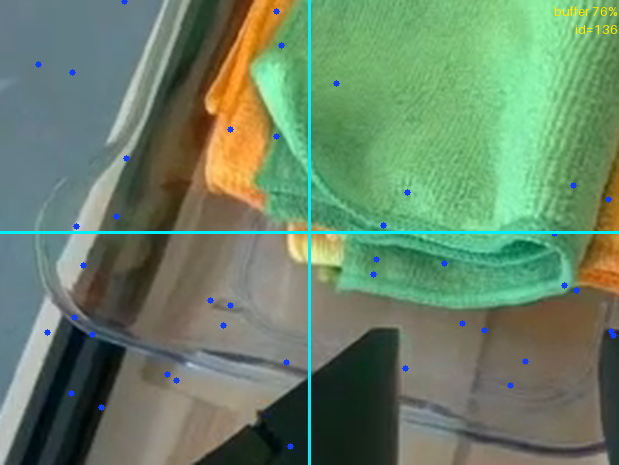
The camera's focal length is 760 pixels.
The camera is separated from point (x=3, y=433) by 0.304 m.
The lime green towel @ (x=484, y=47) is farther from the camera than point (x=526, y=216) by 0.064 m.
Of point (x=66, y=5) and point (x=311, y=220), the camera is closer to point (x=311, y=220).
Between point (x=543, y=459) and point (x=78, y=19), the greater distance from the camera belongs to point (x=78, y=19).
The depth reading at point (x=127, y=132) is 0.319 m.
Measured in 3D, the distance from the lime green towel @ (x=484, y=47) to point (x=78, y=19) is 1.280 m.
